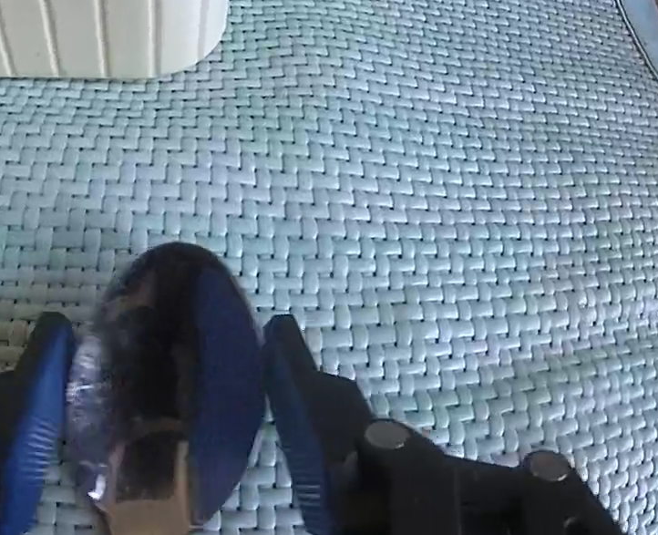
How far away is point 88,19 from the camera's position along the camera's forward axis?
4.99 inches

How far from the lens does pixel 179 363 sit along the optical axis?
3.95 inches

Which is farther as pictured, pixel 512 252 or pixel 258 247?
pixel 512 252

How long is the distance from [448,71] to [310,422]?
0.481ft

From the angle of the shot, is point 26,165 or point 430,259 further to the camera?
point 430,259

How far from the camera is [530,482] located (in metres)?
0.081

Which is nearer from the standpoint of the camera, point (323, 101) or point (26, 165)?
point (26, 165)

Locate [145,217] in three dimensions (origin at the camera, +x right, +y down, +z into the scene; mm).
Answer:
(-46, -12, 136)

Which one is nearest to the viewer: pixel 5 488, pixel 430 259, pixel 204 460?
pixel 5 488

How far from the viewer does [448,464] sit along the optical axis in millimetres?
82

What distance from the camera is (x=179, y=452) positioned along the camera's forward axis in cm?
9.6

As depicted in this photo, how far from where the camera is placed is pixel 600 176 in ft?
0.615

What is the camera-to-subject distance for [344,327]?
139 millimetres

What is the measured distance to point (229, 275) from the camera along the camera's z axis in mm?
111

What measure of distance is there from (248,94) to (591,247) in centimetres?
12.3

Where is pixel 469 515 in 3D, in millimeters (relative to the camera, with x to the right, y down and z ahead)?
(24, 39, 80)

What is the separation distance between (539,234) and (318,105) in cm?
8.1

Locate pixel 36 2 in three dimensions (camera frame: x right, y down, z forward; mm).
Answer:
(-73, -68, 117)

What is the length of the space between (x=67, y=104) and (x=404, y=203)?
10.3 cm

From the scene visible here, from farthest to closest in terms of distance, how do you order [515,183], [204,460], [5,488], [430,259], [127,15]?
[515,183], [430,259], [127,15], [204,460], [5,488]

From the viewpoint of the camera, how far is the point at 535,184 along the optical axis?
0.179 metres

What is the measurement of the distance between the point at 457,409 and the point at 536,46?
0.522 feet

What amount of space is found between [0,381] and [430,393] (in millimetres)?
98
